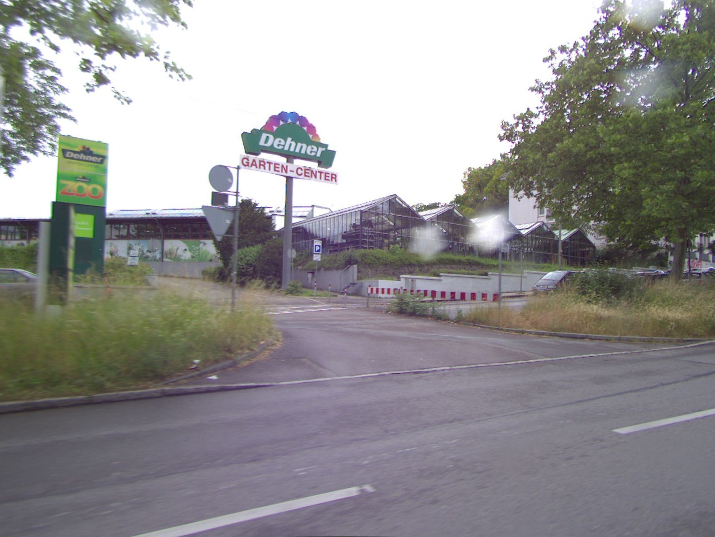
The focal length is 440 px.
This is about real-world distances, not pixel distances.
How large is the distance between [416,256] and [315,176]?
30.2ft

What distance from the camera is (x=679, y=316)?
12293 mm

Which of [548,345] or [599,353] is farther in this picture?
[548,345]

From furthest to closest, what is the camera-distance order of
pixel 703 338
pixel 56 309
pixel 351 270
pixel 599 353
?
pixel 351 270, pixel 703 338, pixel 599 353, pixel 56 309

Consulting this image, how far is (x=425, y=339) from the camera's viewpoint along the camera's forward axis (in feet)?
33.8

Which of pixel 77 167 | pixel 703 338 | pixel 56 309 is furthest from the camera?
pixel 77 167

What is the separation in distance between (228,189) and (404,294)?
859cm

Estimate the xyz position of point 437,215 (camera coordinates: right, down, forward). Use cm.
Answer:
(688, -437, 3812)

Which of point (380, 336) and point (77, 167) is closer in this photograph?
point (380, 336)

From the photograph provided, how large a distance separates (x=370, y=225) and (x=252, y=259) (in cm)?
888

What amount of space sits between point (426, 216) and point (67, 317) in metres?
30.8

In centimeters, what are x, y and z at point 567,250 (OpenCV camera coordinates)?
(2395, -201, 5107)

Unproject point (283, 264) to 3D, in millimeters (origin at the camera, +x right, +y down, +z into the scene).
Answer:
(-4757, -241, 27970)

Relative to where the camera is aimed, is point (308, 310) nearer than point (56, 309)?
No

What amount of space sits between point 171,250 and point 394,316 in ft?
132

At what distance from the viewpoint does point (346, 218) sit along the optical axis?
1583 inches

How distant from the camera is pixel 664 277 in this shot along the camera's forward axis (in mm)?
17292

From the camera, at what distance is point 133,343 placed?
21.1ft

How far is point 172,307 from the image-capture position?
7554mm

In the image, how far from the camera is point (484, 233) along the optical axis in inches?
1638

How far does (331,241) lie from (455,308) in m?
22.4

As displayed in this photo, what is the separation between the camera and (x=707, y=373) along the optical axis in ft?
24.4

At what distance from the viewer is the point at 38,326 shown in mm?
6295
